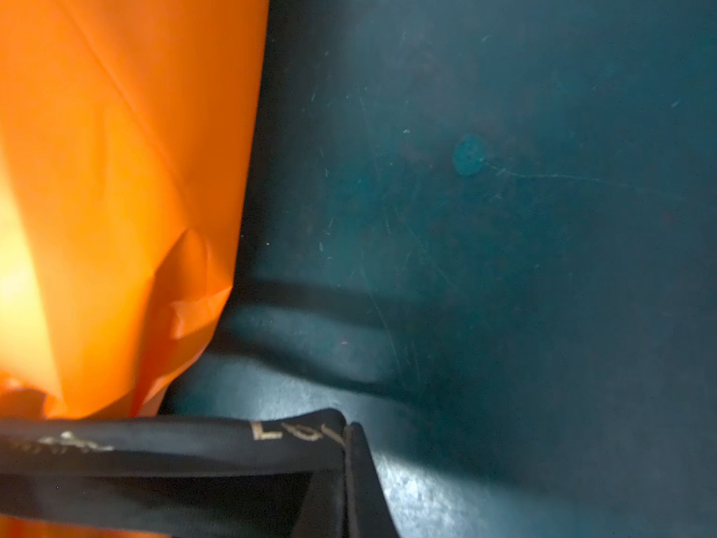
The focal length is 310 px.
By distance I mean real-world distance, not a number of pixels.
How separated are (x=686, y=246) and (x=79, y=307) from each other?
7.26 inches

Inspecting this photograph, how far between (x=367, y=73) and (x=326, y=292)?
0.291ft

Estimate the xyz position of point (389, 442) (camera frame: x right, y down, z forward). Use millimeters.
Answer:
(12, 64, 126)

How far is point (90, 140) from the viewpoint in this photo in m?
0.069

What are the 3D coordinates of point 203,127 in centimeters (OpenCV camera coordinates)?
(-4.6, -4.0, 9.0)

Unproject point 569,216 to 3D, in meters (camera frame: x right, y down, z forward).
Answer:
(0.075, -0.018, 0.118)

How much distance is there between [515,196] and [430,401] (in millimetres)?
79

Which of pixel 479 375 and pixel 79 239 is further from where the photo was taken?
pixel 479 375

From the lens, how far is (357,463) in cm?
8.0

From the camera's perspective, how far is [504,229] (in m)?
0.122

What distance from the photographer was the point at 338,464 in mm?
80

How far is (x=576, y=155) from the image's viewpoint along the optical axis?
0.389 feet

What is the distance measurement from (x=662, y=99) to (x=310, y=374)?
0.522 ft

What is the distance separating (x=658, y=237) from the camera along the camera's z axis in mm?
113

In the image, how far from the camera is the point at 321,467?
0.257 feet

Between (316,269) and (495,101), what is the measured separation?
94mm

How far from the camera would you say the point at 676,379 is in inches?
4.35

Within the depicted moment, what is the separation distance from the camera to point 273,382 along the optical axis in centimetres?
13.6

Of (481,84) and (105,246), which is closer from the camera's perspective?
(105,246)

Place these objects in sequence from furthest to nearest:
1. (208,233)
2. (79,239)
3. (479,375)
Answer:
1. (479,375)
2. (208,233)
3. (79,239)

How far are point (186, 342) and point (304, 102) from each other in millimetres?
106

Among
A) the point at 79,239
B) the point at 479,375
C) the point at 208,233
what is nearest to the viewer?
the point at 79,239

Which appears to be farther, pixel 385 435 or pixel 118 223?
pixel 385 435
